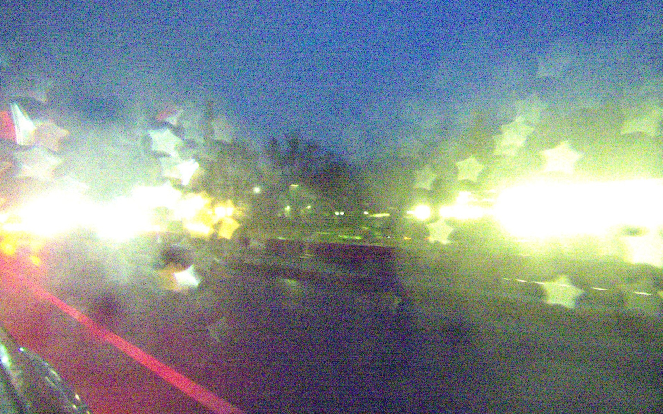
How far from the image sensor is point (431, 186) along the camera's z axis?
43108mm

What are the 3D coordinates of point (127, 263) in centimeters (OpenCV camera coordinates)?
(-621, 175, 1078)

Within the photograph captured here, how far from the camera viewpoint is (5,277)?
8.24 meters

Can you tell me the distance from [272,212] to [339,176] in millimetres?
18560

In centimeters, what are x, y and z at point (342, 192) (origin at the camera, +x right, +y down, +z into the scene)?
(293, -243, 6516)

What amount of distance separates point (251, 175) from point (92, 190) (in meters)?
28.7

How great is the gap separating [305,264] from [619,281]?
55.1ft

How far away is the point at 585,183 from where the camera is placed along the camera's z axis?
5663 cm

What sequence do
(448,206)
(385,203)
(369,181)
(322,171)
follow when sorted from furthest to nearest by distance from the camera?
(322,171) > (369,181) > (385,203) > (448,206)

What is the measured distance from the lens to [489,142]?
132 feet

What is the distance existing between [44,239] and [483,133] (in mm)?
41725

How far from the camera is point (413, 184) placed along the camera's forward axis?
5102cm

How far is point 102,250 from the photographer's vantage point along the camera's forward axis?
15.1 m

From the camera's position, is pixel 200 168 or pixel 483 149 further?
pixel 200 168

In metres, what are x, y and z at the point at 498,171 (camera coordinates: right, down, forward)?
(19.43, -3.78, 38.82)

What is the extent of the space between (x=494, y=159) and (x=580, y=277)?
39525 millimetres

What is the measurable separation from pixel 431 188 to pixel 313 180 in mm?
29764

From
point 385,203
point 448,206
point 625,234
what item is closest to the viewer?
point 625,234

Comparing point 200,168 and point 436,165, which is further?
point 200,168

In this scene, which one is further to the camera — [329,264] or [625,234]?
[625,234]

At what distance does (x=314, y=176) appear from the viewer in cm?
7563

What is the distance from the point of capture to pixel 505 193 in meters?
39.1

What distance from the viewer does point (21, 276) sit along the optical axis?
27.1 feet
